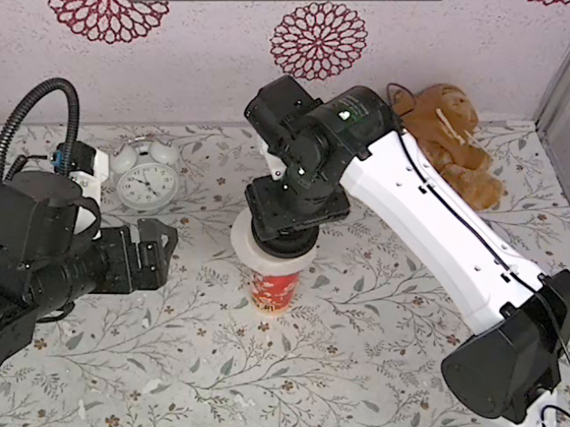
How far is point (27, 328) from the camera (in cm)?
50.3
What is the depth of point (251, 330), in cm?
97.4
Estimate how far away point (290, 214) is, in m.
0.74
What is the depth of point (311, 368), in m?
0.94
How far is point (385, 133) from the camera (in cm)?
58.0
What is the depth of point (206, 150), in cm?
121.3
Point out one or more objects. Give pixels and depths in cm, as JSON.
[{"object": "white alarm clock", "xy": [148, 170], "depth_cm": 105.1}]
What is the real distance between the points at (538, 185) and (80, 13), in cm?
85.5
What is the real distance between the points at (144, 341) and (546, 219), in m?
0.71
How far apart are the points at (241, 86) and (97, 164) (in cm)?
63.7
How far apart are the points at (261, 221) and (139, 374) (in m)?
0.33
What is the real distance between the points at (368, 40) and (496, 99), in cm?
29.6
